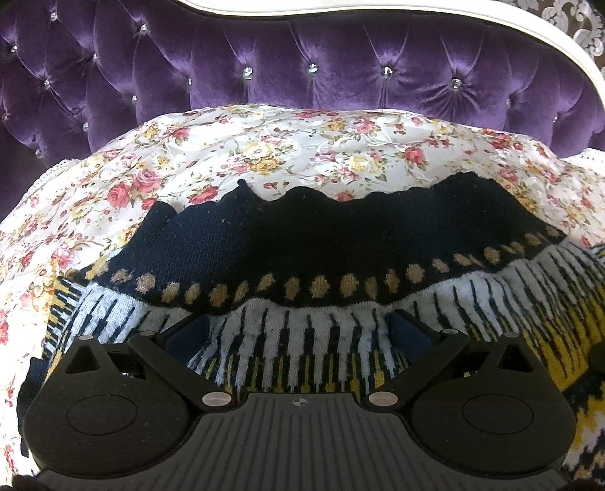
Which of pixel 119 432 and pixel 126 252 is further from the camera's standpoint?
pixel 126 252

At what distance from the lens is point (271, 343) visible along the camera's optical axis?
4.49 inches

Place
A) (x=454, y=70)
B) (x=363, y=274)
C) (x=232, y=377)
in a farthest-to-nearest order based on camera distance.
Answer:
(x=454, y=70), (x=363, y=274), (x=232, y=377)

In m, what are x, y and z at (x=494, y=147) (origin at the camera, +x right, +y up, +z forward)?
(0.224, 0.120, 0.250)

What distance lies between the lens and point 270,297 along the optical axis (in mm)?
128

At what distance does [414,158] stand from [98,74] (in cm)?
44.9

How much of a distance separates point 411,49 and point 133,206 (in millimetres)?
347

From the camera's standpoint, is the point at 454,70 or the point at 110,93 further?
the point at 110,93

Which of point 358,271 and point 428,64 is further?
point 428,64

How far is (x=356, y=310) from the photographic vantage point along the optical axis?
121 mm

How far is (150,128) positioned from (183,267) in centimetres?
26.5

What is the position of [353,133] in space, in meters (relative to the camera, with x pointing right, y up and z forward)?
(0.053, 0.115, 0.253)

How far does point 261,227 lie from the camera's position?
158 millimetres

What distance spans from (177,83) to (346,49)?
9.26 inches

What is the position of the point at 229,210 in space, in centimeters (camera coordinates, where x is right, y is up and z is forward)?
(-4.3, 2.6, 17.1)

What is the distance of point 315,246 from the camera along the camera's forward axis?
148 millimetres

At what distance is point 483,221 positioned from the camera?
6.01 inches

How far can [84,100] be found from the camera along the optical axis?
0.30 metres

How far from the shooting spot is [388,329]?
113mm

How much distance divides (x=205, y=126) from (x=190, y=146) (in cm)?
3.1

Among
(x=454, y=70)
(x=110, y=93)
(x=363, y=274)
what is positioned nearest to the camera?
(x=363, y=274)

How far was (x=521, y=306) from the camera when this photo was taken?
11.3 cm

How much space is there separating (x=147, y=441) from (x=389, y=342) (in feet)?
0.31
